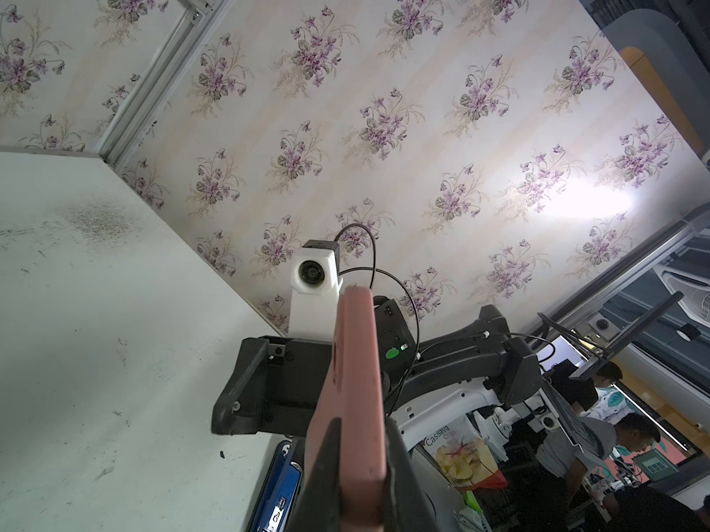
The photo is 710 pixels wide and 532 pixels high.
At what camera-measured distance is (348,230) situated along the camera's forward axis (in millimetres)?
761

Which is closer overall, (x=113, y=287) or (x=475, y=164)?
(x=113, y=287)

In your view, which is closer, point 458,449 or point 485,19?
point 485,19

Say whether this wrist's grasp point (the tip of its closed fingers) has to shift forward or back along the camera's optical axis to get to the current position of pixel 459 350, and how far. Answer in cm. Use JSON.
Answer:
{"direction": "forward", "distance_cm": 32.0}

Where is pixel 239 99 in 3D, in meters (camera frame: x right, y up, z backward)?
(-0.268, 0.365, -0.704)

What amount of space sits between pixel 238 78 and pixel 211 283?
444 millimetres

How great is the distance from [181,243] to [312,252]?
22.09 inches

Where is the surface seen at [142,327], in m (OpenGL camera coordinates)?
(-0.337, -0.092, -0.487)

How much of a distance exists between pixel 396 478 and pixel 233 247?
803mm

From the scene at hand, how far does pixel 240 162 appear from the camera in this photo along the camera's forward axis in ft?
2.428

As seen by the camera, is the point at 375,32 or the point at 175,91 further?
the point at 175,91

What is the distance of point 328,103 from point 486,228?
47.1 cm

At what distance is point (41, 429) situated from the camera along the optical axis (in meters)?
0.326

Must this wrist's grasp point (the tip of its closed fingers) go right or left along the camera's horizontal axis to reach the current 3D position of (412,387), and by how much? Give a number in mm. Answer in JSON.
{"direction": "right", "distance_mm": 75}

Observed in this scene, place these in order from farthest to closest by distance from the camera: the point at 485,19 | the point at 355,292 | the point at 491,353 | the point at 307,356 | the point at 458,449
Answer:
the point at 458,449 > the point at 485,19 > the point at 491,353 > the point at 307,356 > the point at 355,292

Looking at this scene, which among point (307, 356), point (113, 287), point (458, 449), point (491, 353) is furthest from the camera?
point (458, 449)

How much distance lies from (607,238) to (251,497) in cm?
88.5

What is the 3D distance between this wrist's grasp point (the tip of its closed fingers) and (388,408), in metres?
0.324

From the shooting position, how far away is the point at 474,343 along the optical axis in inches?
16.63

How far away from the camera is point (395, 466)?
71 mm

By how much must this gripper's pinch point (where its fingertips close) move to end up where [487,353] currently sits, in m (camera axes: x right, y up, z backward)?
(0.184, -0.065, -0.319)

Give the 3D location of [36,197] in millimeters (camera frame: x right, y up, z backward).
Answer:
(-517, 104, -500)

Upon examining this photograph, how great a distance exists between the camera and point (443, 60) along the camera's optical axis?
651 mm

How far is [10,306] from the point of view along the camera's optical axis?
0.377 m

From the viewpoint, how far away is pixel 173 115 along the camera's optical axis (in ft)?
2.371

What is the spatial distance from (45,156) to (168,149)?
0.224m

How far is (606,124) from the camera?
2.123ft
